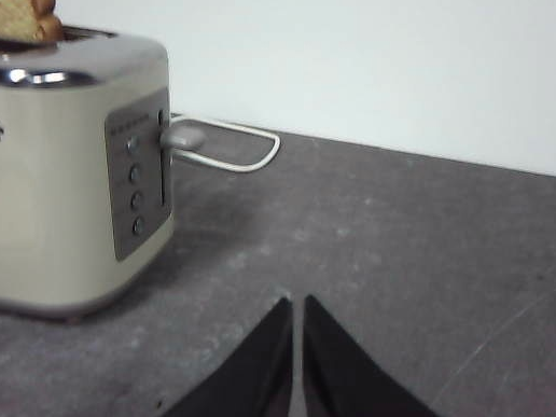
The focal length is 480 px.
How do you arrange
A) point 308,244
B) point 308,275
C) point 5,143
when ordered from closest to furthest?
point 5,143 < point 308,275 < point 308,244

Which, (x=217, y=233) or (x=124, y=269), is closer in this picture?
(x=124, y=269)

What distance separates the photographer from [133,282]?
1.237ft

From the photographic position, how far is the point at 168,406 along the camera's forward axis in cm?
29.6

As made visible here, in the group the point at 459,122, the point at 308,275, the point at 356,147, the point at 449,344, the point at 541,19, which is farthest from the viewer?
the point at 356,147

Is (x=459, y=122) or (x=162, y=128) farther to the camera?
(x=459, y=122)

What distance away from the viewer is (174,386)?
1.020ft

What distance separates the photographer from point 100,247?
32.9cm

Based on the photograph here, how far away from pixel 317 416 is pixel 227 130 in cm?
67.2

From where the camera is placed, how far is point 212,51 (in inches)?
28.41

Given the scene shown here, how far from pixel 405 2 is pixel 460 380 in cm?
48.2

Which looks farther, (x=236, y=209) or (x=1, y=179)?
(x=236, y=209)

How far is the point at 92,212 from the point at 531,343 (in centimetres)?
33.0

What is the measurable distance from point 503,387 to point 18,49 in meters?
0.39

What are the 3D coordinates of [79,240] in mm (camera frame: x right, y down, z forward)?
(-126, 20, 316)

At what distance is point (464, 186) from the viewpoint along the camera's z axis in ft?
2.04

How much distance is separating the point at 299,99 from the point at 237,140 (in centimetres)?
11.0

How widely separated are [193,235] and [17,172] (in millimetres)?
203

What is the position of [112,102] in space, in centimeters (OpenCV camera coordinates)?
(-10.0, -6.4, 29.8)

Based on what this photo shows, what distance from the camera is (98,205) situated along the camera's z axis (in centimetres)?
31.6

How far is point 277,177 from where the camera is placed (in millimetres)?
608

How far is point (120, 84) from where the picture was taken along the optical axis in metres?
0.30

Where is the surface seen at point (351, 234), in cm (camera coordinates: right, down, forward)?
(7.6, 2.7, 49.6)
